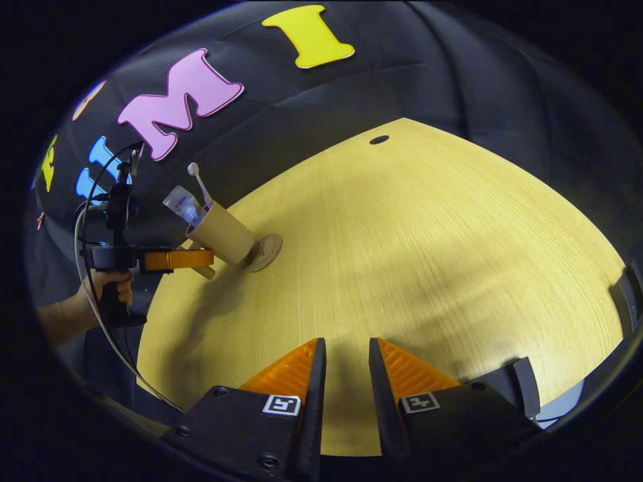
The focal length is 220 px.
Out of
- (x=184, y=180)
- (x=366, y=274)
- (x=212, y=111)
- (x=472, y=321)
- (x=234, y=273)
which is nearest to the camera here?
(x=472, y=321)

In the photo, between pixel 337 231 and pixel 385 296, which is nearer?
pixel 385 296

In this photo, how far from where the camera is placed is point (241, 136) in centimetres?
52.5

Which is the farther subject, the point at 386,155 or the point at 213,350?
the point at 386,155

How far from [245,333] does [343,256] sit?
18.6 centimetres

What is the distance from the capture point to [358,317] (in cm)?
20.0

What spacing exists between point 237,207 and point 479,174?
668mm

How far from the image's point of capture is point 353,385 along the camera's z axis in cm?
15.0

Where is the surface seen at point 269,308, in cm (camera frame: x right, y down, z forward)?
(-7.2, 10.4, 27.8)

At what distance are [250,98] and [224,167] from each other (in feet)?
0.840

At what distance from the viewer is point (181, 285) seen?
1.731ft

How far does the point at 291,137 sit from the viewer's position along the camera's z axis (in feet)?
1.852

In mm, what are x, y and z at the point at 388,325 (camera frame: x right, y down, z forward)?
(60, 88, 177)

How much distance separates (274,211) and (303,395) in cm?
45.1

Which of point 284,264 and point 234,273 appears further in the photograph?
point 234,273

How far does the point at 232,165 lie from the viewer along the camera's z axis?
23.51 inches

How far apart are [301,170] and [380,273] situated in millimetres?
472

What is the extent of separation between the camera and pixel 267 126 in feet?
1.707

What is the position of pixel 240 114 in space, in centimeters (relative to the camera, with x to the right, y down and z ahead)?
(-22.9, -39.4, 47.0)

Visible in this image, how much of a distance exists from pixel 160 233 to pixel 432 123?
1108 mm

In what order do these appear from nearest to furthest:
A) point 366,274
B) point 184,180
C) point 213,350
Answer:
point 366,274, point 213,350, point 184,180

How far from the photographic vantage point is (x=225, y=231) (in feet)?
1.012

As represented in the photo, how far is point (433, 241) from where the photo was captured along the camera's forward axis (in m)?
0.211
